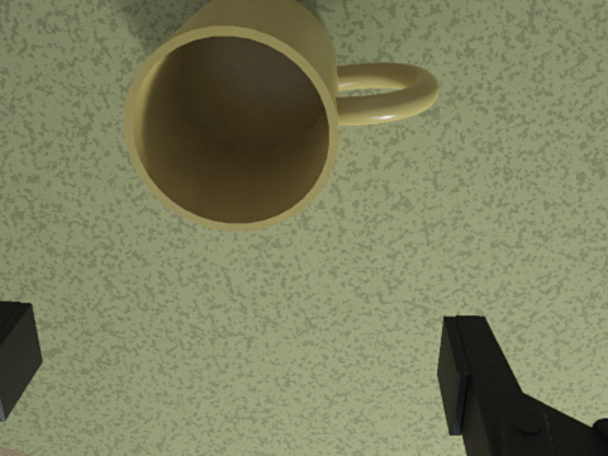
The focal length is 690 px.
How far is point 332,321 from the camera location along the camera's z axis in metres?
0.350

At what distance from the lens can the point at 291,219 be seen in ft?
1.067

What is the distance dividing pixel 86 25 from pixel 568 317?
264 mm

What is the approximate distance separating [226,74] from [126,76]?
1.73 inches

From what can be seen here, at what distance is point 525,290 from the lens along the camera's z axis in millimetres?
337

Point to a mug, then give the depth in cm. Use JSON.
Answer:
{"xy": [253, 112], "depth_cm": 29.8}

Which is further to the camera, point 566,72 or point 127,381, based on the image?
point 127,381

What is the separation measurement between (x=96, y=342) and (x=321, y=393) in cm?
12.1

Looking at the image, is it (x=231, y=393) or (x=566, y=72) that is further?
(x=231, y=393)

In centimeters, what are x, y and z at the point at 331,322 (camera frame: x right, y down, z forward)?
(1.4, 4.8, 35.0)

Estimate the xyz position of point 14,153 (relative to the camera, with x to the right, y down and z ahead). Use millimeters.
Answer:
(-131, -34, 317)

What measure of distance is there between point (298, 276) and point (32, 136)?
0.453 ft

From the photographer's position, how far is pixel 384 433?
0.383 meters

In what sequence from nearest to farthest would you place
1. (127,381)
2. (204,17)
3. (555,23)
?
(204,17), (555,23), (127,381)

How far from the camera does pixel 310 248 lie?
0.332 metres

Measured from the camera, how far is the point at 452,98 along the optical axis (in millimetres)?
295

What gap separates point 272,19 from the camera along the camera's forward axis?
0.231m

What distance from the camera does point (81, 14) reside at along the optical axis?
28.7 centimetres
